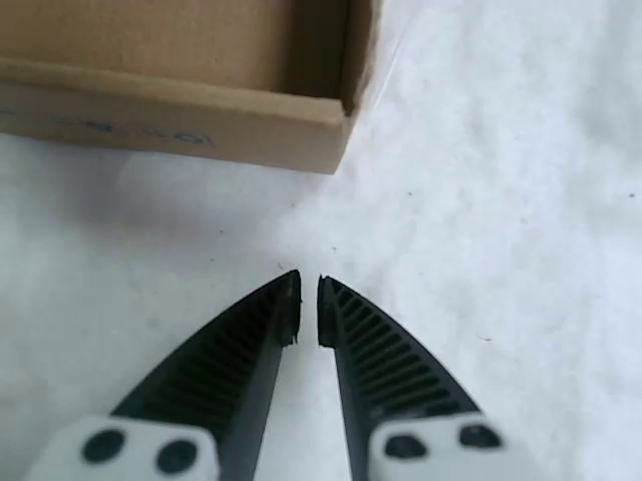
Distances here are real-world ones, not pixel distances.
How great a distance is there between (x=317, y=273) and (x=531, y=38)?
0.12m

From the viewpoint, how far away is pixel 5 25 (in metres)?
0.16

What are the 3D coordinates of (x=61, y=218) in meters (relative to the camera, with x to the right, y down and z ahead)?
(-0.097, -0.008, 0.163)

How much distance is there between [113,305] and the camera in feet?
0.53

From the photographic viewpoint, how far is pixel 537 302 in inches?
6.41

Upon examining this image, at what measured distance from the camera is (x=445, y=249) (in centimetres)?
16.3

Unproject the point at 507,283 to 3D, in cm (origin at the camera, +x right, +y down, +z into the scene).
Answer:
(6.3, 1.5, 16.3)

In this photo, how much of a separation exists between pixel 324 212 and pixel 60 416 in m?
0.12

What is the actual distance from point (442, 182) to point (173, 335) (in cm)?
11.1

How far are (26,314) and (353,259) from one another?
0.12 m

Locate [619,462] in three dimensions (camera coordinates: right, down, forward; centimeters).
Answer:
(10.2, 7.9, 16.0)

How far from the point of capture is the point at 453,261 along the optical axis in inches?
6.43

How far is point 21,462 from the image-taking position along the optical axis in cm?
15.4

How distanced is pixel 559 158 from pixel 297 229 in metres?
0.10

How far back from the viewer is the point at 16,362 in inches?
6.19

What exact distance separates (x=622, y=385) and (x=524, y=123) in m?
0.10

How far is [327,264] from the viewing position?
0.16m

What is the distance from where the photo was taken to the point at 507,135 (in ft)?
0.55
